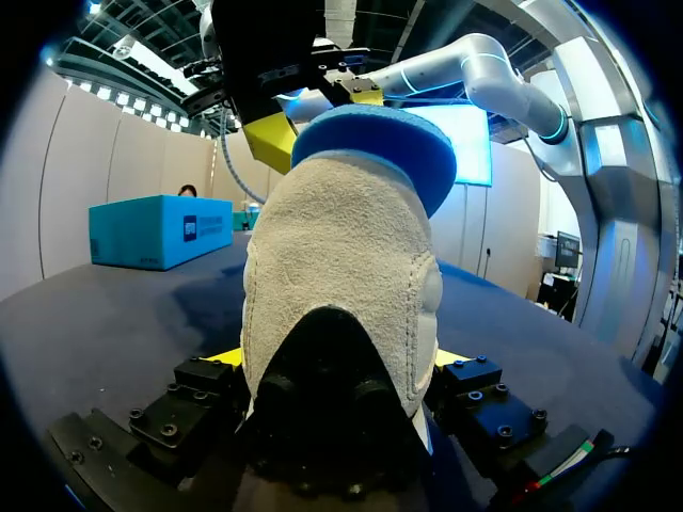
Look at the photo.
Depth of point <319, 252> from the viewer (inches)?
2.5 inches.
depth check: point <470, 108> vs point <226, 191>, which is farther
Point <226, 191>.
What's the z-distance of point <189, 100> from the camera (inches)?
3.9 inches.
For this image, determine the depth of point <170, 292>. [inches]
9.4 inches.
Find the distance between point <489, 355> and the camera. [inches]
6.1 inches.
